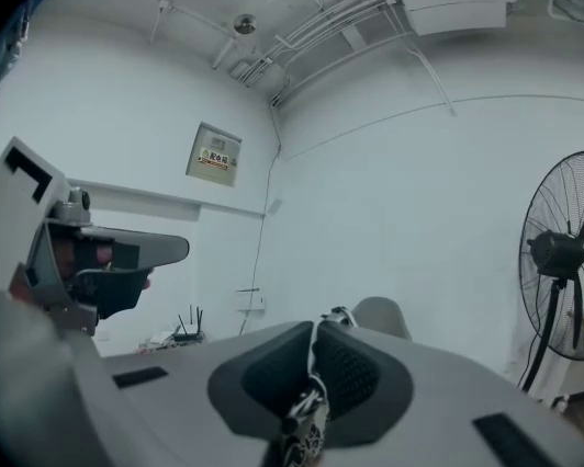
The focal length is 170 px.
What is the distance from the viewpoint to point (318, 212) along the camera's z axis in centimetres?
146.3

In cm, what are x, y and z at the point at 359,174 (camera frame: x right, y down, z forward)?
(53.0, -47.6, 121.9)

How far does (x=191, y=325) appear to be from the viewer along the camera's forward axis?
125.0cm

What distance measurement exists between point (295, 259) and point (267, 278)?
1.505 feet

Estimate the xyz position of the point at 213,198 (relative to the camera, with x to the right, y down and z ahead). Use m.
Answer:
(-0.719, -0.315, 1.459)

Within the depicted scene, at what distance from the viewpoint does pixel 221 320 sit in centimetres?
143.4

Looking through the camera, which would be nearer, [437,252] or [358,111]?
[437,252]

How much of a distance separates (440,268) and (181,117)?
7.735 feet

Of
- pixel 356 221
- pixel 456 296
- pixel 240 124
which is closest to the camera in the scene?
pixel 456 296

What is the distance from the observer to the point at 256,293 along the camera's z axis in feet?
5.391

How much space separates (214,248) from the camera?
58.52 inches

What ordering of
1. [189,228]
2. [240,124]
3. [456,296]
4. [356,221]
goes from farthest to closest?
[240,124], [189,228], [356,221], [456,296]

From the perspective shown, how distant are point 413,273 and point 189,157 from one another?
6.481 feet

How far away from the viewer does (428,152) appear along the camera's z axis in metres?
0.849

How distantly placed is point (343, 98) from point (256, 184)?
4.294 ft

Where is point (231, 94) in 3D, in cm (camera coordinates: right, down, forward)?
(-74.0, -159.2, 157.7)

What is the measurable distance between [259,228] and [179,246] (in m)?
1.675

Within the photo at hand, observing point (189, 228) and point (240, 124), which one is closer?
point (189, 228)

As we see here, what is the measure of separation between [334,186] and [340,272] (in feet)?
2.384

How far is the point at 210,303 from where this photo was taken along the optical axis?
1403mm

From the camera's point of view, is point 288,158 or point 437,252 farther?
point 288,158

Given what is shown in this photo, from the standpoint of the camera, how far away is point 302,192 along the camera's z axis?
1.640m

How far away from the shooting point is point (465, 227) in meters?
0.665
